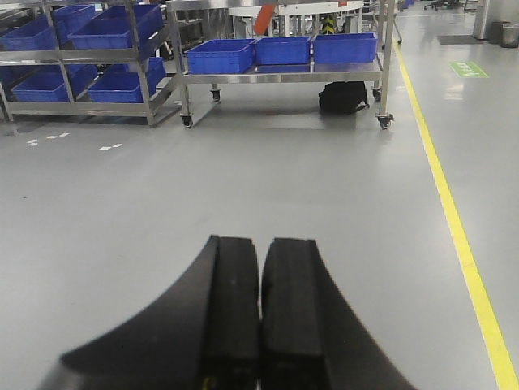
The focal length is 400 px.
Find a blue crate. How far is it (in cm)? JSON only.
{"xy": [336, 48], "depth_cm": 281.6}
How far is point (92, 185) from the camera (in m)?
2.17
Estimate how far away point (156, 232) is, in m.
1.74
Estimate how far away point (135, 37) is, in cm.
270.3
